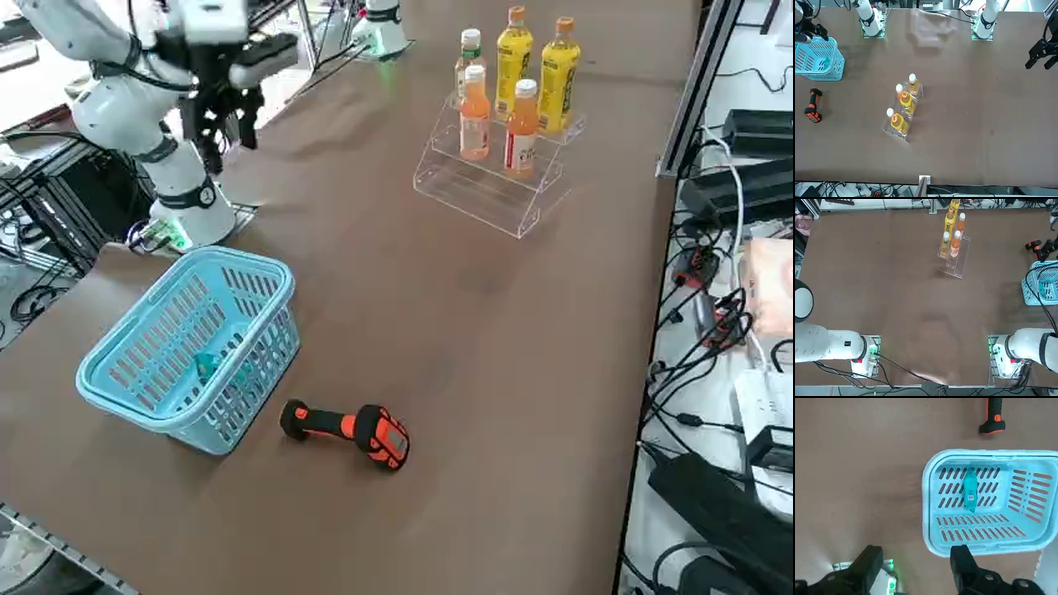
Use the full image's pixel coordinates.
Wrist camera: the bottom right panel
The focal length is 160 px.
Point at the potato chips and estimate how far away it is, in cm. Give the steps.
Location: (971, 490)
Endpoints: (969, 510), (971, 467)
Apparent size = √((971 - 969)² + (510 - 467)²) = 43 px
Actual size ≈ 13.2 cm
Distance = focal length · actual size / apparent size = 160 · 13.2 / 43 = 49.1 cm
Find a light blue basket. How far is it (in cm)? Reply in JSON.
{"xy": [930, 501], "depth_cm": 31.9}
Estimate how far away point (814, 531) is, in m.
0.488
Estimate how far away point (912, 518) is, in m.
0.516
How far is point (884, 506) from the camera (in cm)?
49.4
